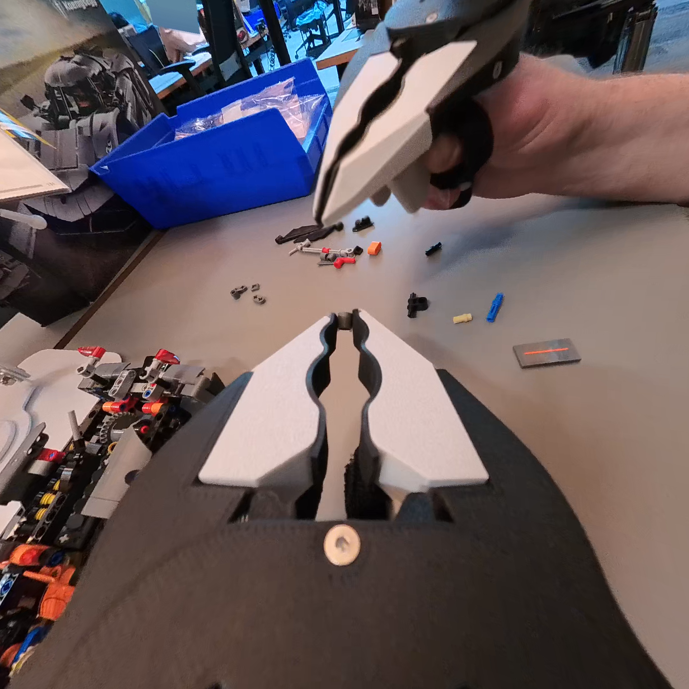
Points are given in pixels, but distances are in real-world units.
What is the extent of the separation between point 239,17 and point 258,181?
10.457 ft

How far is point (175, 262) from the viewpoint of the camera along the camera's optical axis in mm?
386

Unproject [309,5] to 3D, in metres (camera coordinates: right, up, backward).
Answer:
(-0.488, 4.684, -3.991)

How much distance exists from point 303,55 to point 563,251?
554.7cm

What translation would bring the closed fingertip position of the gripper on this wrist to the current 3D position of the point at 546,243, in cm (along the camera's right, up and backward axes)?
(16.3, 6.6, -8.1)

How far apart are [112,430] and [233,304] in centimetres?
14.6

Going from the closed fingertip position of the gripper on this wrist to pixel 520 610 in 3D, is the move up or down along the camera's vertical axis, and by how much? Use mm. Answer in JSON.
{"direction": "down", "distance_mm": 54}

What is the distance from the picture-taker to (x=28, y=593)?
15.3 cm

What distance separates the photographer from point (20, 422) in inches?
10.44

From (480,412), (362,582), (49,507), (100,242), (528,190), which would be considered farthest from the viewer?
(100,242)

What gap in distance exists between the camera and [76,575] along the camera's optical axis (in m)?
0.15

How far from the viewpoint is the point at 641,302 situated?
18.4 centimetres

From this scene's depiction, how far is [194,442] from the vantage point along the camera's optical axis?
0.07m

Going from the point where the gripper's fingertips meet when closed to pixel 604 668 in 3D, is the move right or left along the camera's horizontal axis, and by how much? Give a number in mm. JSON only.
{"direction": "right", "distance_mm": 34}

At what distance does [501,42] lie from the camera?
0.12 meters

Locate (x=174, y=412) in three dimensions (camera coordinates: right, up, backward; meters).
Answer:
(-0.123, -0.049, -0.208)

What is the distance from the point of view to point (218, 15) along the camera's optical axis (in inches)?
65.21

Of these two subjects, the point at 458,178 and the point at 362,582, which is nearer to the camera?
the point at 362,582

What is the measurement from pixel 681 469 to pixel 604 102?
21.5 centimetres

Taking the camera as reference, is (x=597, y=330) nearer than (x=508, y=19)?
No

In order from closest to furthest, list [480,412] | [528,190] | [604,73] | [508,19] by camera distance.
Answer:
[480,412] → [508,19] → [528,190] → [604,73]

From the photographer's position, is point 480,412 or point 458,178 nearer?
point 480,412

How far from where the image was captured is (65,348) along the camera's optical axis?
0.33m

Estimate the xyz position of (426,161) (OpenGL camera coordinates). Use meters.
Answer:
(0.044, 0.098, -0.154)

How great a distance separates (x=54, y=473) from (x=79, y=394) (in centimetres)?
10.7

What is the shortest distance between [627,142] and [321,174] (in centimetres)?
21.4

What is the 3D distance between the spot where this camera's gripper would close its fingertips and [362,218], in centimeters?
21.6
